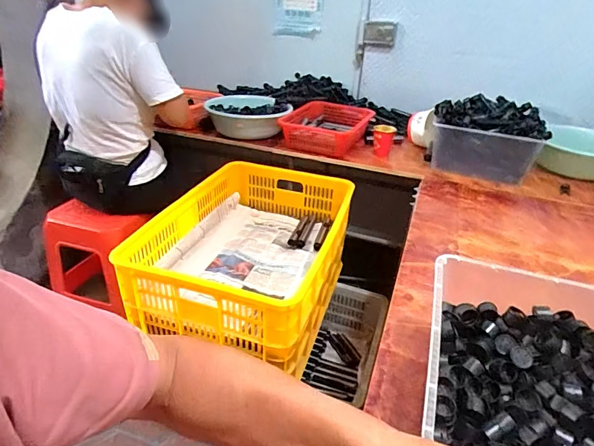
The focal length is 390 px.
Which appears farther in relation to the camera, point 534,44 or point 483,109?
point 534,44

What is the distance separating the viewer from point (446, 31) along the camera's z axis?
60.60 inches

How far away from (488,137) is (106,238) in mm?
1137

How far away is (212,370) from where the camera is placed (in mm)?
350

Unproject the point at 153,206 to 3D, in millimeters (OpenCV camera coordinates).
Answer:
(-451, -50, 1227)

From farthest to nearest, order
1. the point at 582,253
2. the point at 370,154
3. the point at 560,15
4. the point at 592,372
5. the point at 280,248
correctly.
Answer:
the point at 560,15 > the point at 370,154 > the point at 280,248 > the point at 582,253 > the point at 592,372

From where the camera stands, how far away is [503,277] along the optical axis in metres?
0.669

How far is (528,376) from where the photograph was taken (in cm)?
46.7

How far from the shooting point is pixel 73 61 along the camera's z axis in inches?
40.75

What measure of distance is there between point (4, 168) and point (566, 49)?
7.102 feet

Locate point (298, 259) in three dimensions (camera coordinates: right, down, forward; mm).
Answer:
(5, 103, 1091)

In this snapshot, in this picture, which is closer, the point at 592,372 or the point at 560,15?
the point at 592,372

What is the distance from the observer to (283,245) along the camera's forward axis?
3.798 feet

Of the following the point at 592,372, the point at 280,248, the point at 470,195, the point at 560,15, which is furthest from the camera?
the point at 560,15

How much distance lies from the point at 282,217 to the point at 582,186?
34.12 inches

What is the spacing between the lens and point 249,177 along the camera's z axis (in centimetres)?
127.1

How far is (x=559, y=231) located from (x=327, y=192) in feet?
2.028

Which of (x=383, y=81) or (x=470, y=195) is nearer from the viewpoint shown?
(x=470, y=195)

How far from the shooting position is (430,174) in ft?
3.652

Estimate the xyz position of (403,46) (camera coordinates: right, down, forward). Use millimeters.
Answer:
(407, -677, 1495)

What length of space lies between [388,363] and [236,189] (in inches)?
33.51

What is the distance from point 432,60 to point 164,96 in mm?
1072

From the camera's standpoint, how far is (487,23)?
4.959 ft
